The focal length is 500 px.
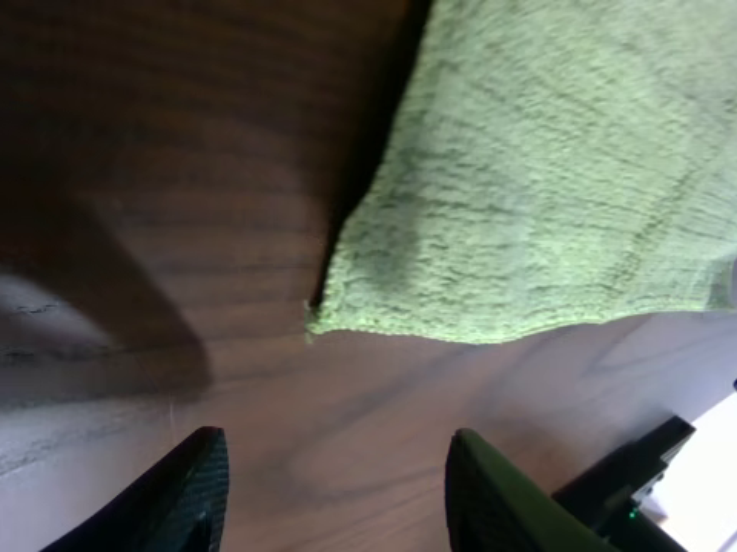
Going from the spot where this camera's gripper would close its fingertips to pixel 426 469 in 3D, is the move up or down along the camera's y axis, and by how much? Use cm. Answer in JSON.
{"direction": "down", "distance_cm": 4.2}

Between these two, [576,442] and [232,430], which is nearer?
[232,430]

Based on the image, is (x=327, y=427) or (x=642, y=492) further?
(x=642, y=492)

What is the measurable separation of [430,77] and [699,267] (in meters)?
0.22

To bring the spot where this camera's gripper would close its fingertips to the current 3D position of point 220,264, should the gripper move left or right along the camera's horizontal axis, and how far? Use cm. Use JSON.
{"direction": "left", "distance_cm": 1.8}

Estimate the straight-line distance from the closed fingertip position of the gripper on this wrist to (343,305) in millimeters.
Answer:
31

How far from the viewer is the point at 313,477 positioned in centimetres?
14.5

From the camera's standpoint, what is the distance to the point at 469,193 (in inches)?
4.29

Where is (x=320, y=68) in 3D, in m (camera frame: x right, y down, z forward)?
(-0.008, -0.033, 0.078)

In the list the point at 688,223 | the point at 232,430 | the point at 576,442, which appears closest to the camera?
the point at 232,430

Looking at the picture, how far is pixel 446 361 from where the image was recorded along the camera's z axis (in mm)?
156

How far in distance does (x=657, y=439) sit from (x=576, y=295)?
1.371 feet

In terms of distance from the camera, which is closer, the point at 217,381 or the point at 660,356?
the point at 217,381

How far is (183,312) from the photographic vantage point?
85 mm

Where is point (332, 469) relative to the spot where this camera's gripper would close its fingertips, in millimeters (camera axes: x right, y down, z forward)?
(-3, 25, 55)

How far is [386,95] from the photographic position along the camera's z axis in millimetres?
89

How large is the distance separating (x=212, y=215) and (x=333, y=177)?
0.94 inches

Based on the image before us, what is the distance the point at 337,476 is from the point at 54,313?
10.7 cm

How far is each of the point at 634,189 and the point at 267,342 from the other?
0.436 feet

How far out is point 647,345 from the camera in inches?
12.01

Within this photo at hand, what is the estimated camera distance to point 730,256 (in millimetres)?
281

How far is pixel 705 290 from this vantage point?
0.28 m

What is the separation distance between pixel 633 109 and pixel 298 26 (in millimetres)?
108

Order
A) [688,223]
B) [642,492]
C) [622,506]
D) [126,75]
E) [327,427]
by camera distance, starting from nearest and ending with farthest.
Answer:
[126,75] → [327,427] → [688,223] → [622,506] → [642,492]

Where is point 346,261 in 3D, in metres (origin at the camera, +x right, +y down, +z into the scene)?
(-0.005, -0.003, 0.102)

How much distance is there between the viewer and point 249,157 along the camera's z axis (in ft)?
0.25

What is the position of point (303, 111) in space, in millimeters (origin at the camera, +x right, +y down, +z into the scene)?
(-11, -26, 79)
